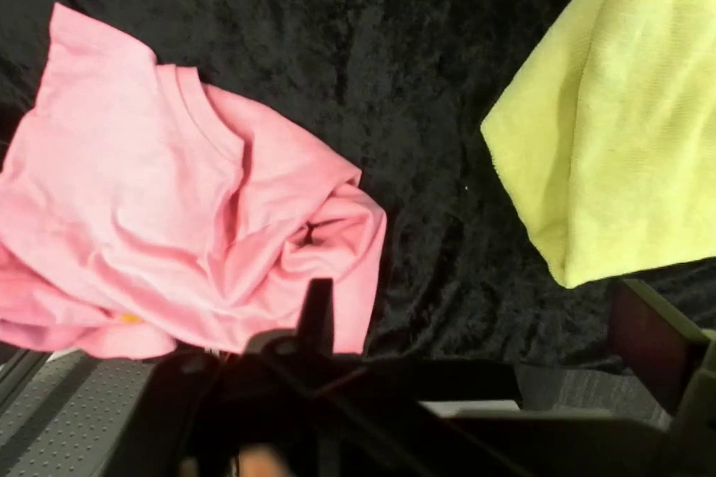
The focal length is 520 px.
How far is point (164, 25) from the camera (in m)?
0.29
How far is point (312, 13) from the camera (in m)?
0.28
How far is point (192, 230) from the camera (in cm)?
28.9
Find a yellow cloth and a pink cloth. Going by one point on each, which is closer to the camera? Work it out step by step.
Yellow cloth: at (654, 125), depth ≈ 26.0 cm
Pink cloth: at (168, 207), depth ≈ 28.9 cm
Depths: 26.0 < 28.9
Closer to the camera: yellow cloth
